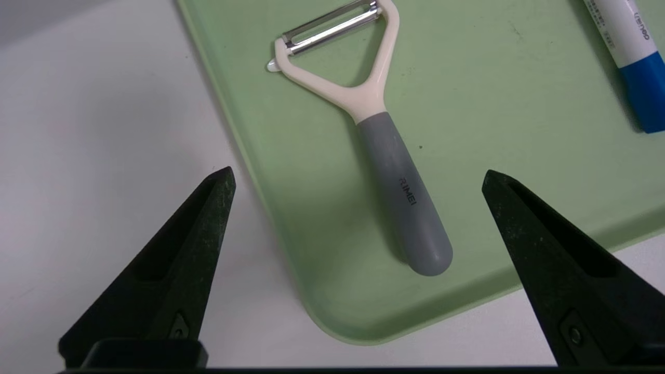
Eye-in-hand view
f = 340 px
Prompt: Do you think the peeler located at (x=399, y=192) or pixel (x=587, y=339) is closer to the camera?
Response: pixel (x=587, y=339)

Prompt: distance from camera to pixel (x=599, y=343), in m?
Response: around 0.069 meters

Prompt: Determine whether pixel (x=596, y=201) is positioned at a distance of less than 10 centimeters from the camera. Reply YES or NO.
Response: NO

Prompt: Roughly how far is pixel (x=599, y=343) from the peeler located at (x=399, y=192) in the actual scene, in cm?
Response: around 10.1 centimeters

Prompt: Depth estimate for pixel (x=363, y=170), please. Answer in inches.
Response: around 7.1 inches

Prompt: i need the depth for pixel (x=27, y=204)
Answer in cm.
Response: around 18.7 centimeters

